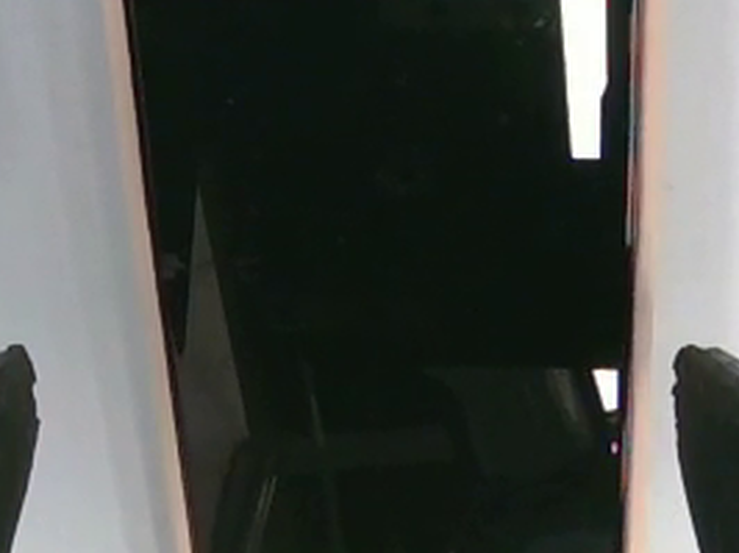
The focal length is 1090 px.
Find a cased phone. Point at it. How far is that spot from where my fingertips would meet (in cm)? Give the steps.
Where the fingertips would meet: pixel (351, 368), depth ~ 14.9 cm
Cased phone: pixel (379, 259), depth ~ 15.7 cm
Forward = object depth - fingertip depth = 15.7 - 14.9 = 0.8 cm
Right of the fingertips ~ 0.4 cm
Down from the fingertips ~ -1.5 cm
Total distance = sqrt(forward**2 + right**2 + down**2) = sqrt(0.8**2 + 0.4**2 + (-1.5)**2) = 1.7 cm
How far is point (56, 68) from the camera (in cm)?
15.7
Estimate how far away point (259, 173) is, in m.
0.15
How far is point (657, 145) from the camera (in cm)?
15.5
